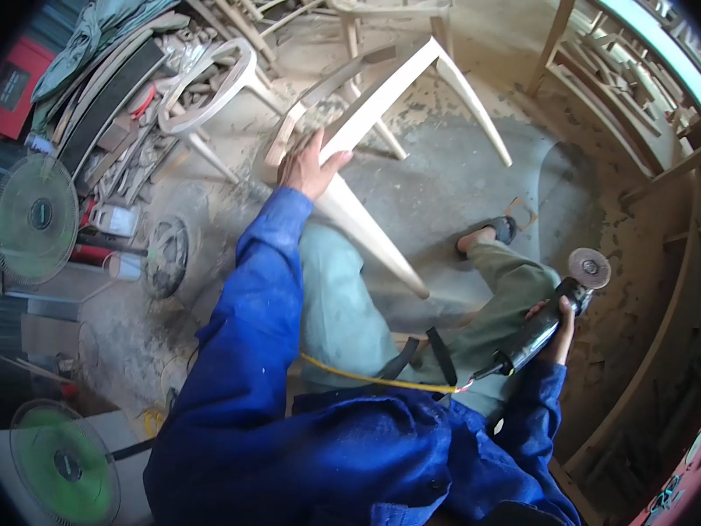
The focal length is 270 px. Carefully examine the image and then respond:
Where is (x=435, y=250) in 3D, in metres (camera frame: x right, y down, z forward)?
(0.310, -0.047, 0.952)

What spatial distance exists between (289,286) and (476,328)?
1.138 ft

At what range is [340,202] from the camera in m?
0.484

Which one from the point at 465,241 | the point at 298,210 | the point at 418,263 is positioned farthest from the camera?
the point at 418,263

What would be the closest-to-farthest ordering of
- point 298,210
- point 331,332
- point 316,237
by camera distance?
point 298,210 → point 331,332 → point 316,237

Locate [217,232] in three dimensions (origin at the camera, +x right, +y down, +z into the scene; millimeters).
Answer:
(-634, -149, 1177)

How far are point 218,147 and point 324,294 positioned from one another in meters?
1.335

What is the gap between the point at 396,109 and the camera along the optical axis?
106.8 centimetres

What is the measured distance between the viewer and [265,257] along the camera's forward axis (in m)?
0.345

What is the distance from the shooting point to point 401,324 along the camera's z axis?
96.5 cm

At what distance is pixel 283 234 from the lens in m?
0.356

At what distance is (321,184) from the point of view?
38.9cm

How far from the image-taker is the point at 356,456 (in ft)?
0.572

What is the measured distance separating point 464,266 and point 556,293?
0.507 metres

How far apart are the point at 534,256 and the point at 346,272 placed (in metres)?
0.777

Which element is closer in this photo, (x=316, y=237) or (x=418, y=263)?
(x=316, y=237)

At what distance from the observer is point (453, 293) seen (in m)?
0.910

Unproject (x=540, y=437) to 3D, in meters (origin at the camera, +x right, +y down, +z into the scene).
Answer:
(0.311, 0.282, 0.289)

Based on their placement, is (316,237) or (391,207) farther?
(391,207)

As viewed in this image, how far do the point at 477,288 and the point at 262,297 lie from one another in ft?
2.614

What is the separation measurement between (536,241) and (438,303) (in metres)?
0.464

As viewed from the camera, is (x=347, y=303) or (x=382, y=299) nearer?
(x=347, y=303)

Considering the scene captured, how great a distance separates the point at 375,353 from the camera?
1.526 feet
